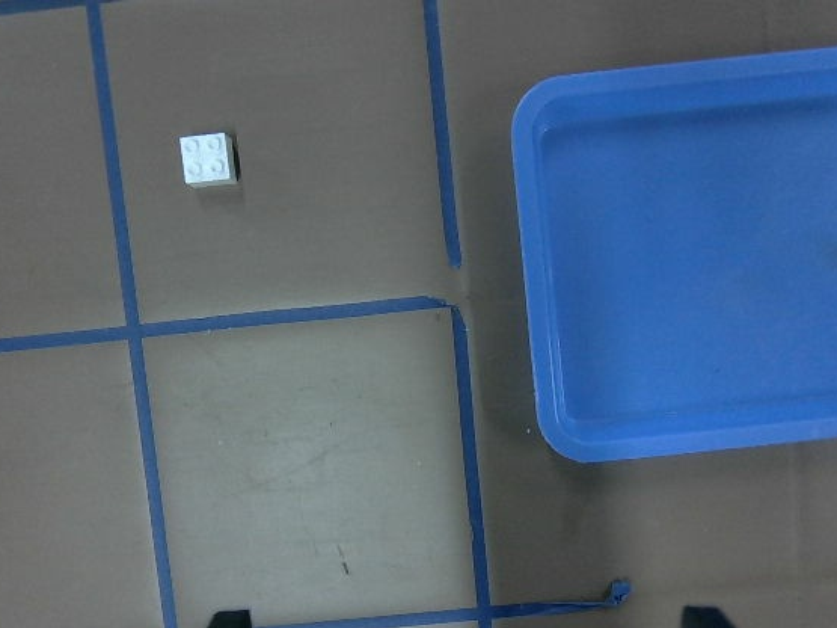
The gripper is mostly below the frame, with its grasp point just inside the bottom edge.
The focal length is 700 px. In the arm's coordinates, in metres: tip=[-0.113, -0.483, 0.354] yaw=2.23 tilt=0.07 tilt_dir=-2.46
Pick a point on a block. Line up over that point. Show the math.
Block: at (208, 151)
Where the gripper would land: (437, 421)
Error right in the image ≈ -0.157 m
Error up in the image ≈ 0.197 m
Image right, in the arm's axes = (cos(yaw), sin(yaw)) = (cos(2.23), sin(2.23)) = (-0.612, 0.790)
Image up, in the arm's axes = (-sin(yaw), cos(yaw)) = (-0.790, -0.612)
Move = error right × image right + error up × image up = -0.157 × (-0.612, 0.790) + 0.197 × (-0.790, -0.612) = (-0.060, -0.245) m
New position = tip + move = (-0.113, -0.483) + (-0.060, -0.245) = (-0.173, -0.728) m
Length of the move = √((-0.060)² + (-0.245)²) = 0.252 m
Lined up before the move (within 0.02 m)? 0.252 ≥ 0.02, so no
